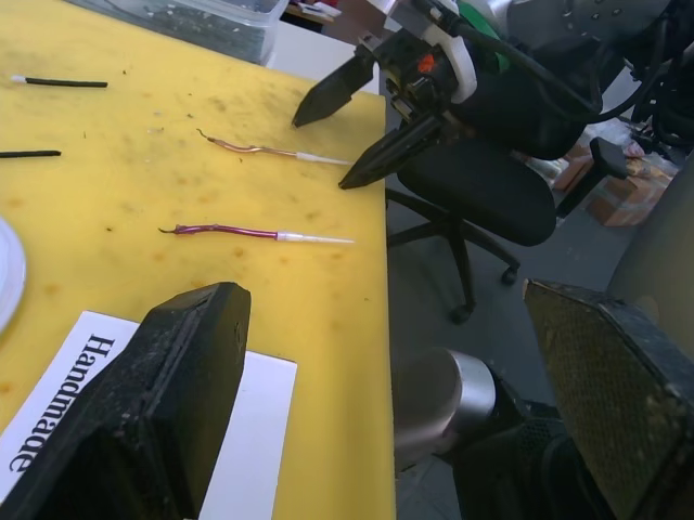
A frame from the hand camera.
### i need the depth for pixel (269, 444)
A. 31.3 centimetres
B. 7.4 centimetres
C. 15.2 centimetres
C.

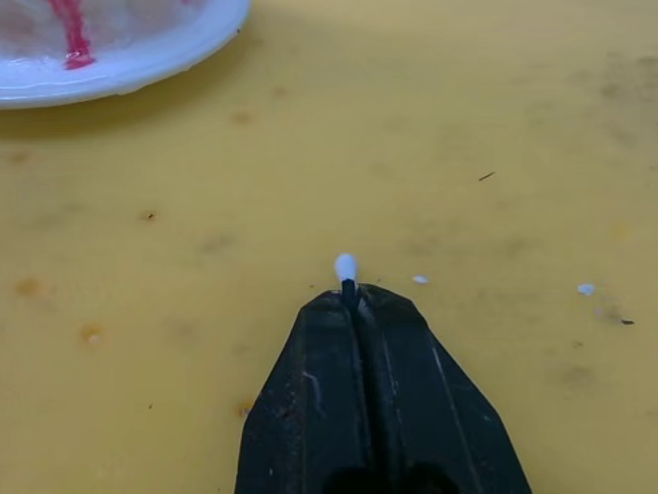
### i need the depth for pixel (455, 216)
A. 6.2 centimetres
B. 12.8 centimetres
C. 26.7 centimetres
D. 55.5 centimetres
B.

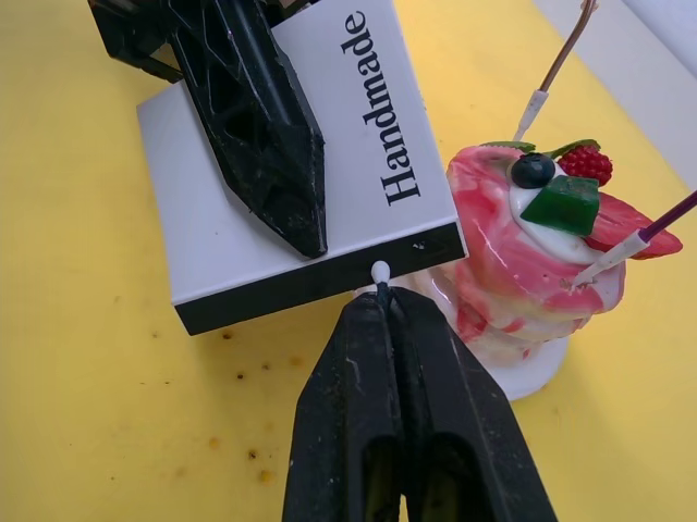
### i need the depth for pixel (527, 175)
A. 7.2 centimetres
B. 15.5 centimetres
C. 33.3 centimetres
D. 3.4 centimetres
B.

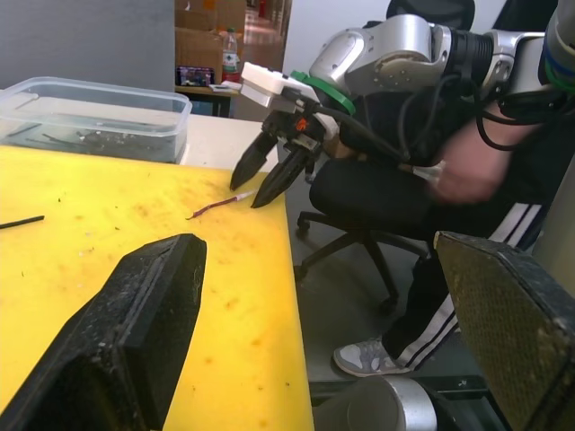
### i need the depth for pixel (161, 346)
A. 6.3 centimetres
B. 2.1 centimetres
C. 3.7 centimetres
A.

